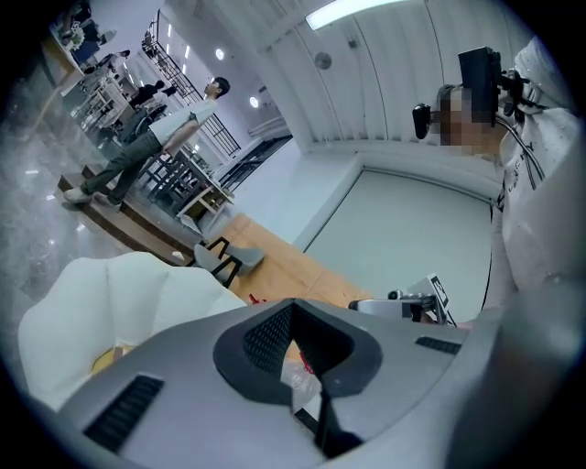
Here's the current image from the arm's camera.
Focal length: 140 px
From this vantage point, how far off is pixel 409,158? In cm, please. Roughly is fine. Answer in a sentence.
In camera coordinates, pixel 409,158 has a depth of 121 centimetres.

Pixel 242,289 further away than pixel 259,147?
No

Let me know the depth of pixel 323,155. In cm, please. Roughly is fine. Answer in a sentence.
Measured from the camera, pixel 323,155 is 207 centimetres away.

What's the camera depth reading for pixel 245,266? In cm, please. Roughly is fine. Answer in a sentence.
The estimated depth of pixel 245,266 from the camera is 100 centimetres.

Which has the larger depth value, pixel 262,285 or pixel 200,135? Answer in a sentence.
Ranking pixel 262,285 and pixel 200,135 by depth, the farther comes out as pixel 200,135.

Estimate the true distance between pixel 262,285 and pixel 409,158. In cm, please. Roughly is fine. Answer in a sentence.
distance from pixel 262,285 to pixel 409,158 is roughly 210 centimetres

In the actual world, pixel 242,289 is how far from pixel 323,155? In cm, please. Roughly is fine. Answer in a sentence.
Pixel 242,289 and pixel 323,155 sit about 223 centimetres from each other.

